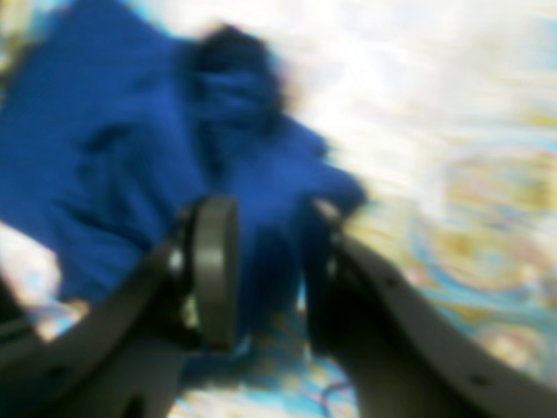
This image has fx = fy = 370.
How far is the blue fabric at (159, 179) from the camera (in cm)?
22.5
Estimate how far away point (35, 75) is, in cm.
24.2
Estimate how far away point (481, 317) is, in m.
0.20
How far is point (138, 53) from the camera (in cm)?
22.2
